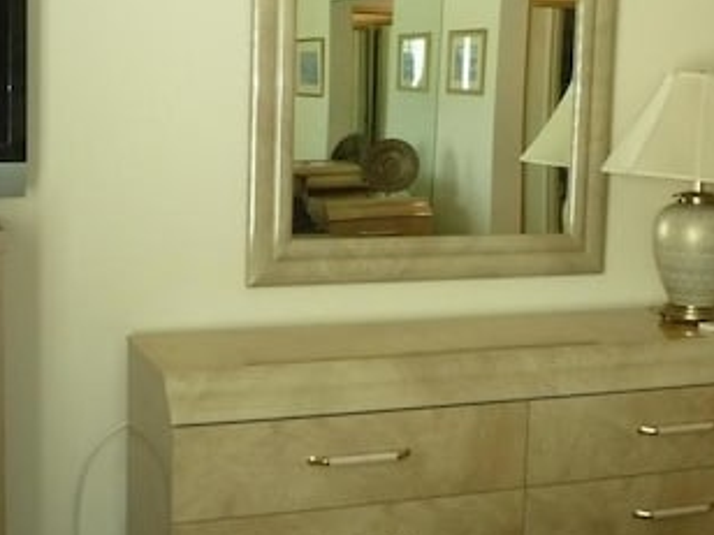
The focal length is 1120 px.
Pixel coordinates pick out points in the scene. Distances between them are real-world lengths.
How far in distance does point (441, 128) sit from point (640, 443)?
0.92 m

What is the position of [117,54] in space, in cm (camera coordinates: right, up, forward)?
(-57, 51, 260)

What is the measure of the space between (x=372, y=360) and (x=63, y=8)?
3.52 feet

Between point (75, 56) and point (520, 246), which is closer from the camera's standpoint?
point (75, 56)

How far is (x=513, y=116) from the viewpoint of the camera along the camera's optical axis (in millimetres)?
3043

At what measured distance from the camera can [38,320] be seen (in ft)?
8.64

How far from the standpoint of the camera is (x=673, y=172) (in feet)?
9.38

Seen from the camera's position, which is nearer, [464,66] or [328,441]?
[328,441]

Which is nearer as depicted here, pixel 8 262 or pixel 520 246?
pixel 8 262

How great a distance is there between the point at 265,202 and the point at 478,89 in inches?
26.0

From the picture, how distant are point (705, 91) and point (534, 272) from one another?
641 millimetres

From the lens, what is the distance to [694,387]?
9.14 feet

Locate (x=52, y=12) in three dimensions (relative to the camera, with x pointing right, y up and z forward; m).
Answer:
(-0.70, 0.59, 2.52)

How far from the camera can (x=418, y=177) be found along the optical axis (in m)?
2.94

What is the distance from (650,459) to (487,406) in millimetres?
472

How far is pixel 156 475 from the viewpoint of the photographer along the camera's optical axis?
2455mm

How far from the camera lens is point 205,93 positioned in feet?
8.87

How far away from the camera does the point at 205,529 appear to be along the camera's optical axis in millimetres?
2331

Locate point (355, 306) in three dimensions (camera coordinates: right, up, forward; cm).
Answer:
(-1, -10, 294)

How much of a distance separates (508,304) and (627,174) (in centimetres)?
47

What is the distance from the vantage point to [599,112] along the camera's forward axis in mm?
3133
